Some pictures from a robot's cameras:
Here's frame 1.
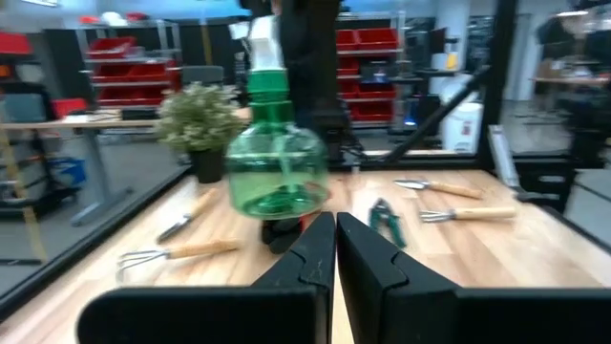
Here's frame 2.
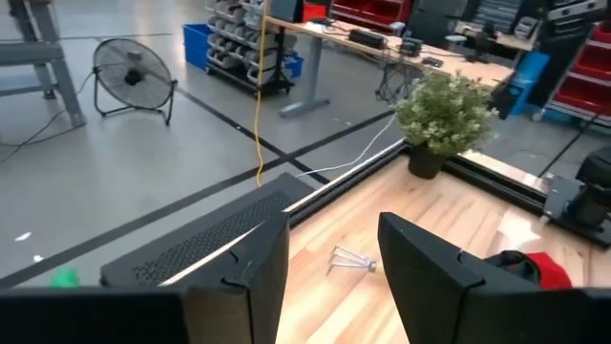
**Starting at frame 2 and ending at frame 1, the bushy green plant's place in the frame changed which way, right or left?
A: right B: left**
B

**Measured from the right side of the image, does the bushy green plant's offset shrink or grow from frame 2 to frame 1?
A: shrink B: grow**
B

